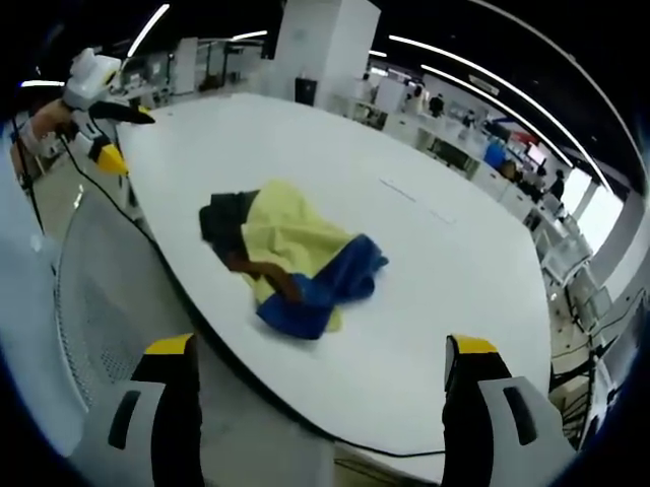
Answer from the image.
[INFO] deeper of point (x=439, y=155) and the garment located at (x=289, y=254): point (x=439, y=155)
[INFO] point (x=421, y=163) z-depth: 84.5 centimeters
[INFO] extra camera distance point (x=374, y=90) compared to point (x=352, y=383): 200.7 centimeters
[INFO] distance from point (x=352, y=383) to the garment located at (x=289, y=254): 19.8 centimeters
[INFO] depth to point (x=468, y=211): 62.9 centimeters
